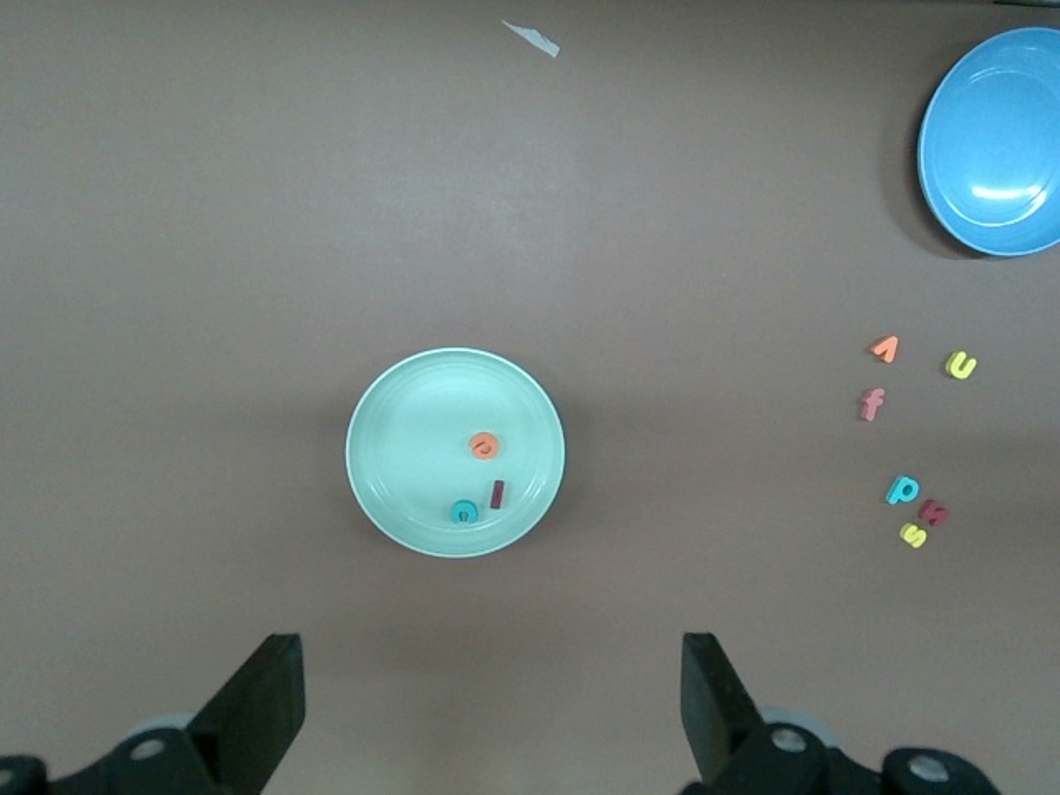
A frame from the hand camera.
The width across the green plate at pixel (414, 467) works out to 197 millimeters.
